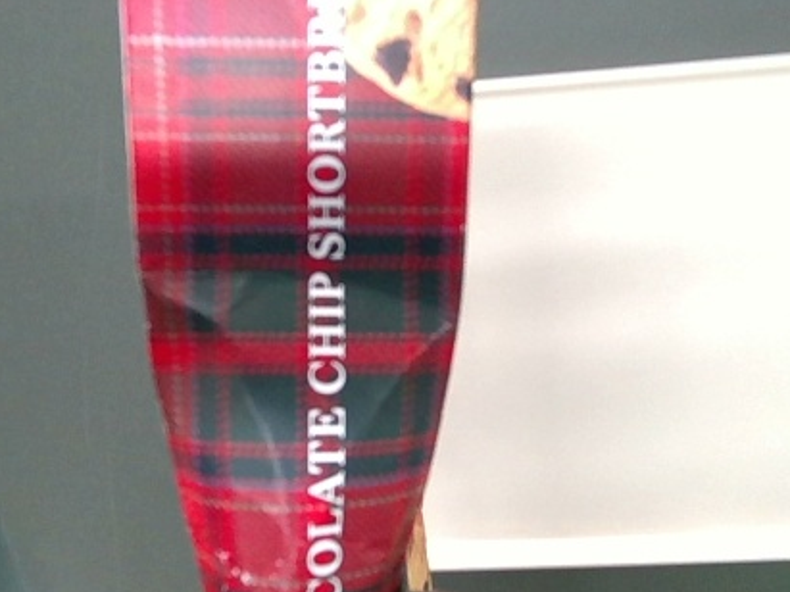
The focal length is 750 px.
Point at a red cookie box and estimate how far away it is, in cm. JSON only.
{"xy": [300, 225], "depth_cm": 7.1}
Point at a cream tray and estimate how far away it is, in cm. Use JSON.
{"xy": [723, 302], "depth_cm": 39.8}
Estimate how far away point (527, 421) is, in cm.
43.5
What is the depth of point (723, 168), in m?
0.37
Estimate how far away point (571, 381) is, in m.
0.42
